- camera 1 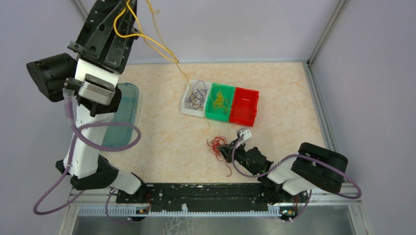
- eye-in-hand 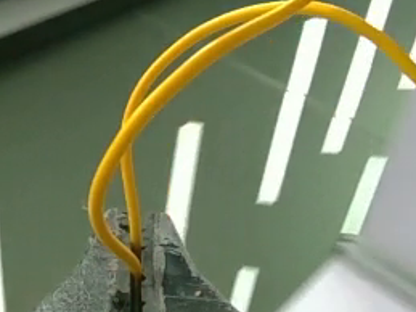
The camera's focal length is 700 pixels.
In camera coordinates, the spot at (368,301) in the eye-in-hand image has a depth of 1.02 metres.
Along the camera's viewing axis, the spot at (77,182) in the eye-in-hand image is 1.32 metres out.
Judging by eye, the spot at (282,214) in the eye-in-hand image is 1.40 metres from the camera.
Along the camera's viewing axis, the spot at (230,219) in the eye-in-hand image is 1.36 metres out.
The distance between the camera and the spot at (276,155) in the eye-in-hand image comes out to 1.54 metres.
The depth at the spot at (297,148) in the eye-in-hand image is 1.57 metres.
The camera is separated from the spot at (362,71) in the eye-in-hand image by 1.89 metres.
